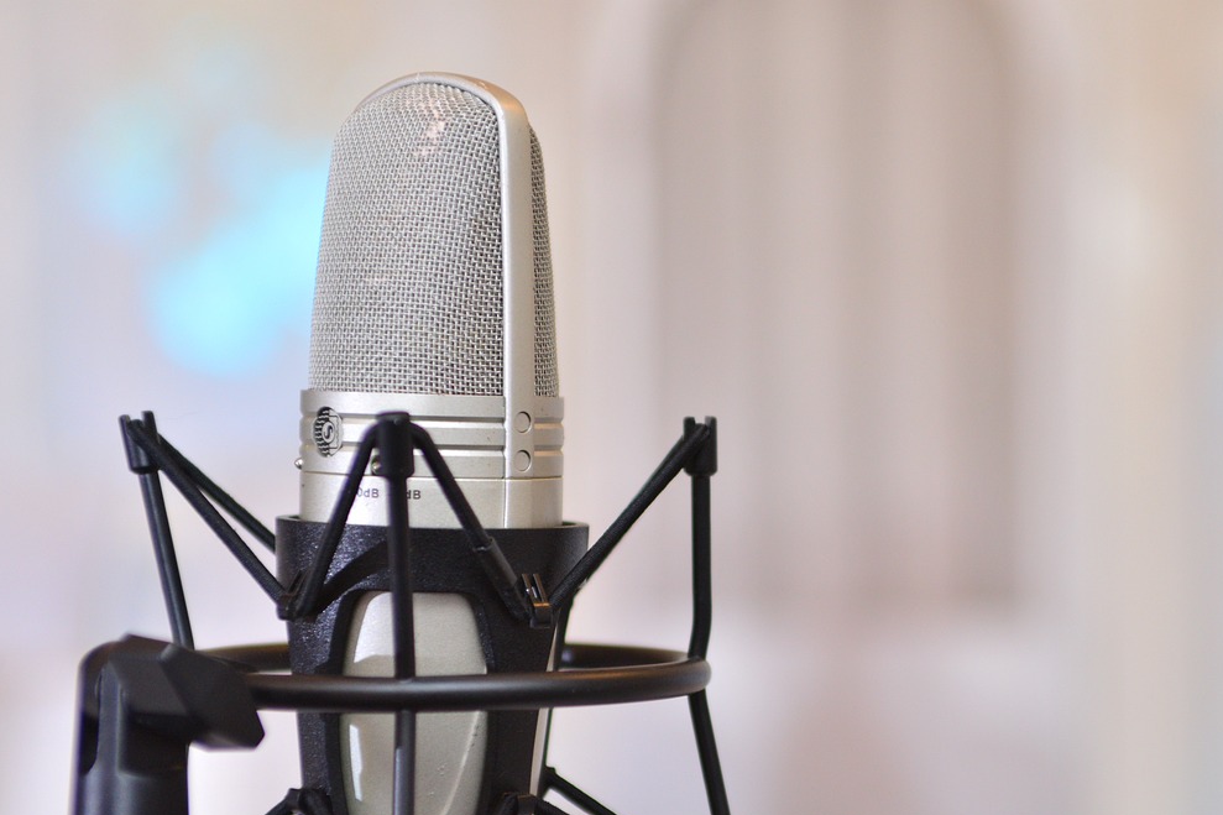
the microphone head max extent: 4 inches
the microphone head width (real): 2 inches
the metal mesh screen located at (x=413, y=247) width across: 2 inches
